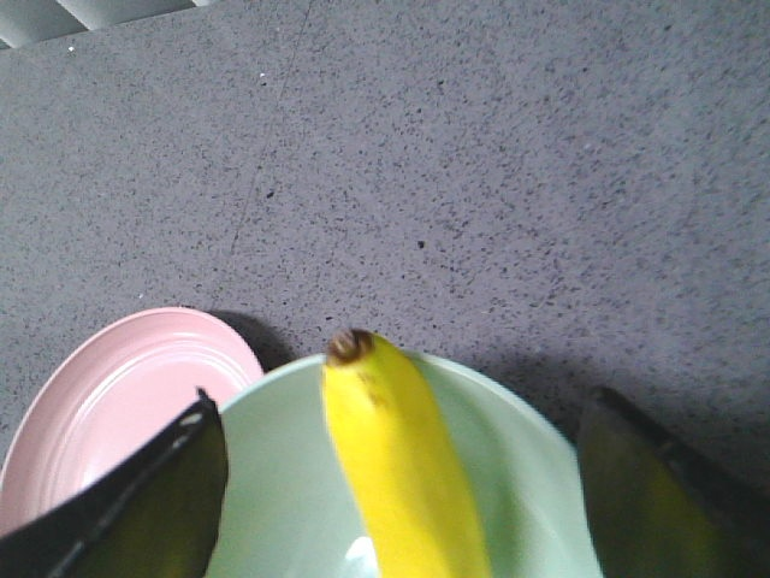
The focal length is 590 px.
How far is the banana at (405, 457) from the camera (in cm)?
19.1
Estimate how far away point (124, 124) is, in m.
0.540
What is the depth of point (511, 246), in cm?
33.0
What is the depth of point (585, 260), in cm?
30.9
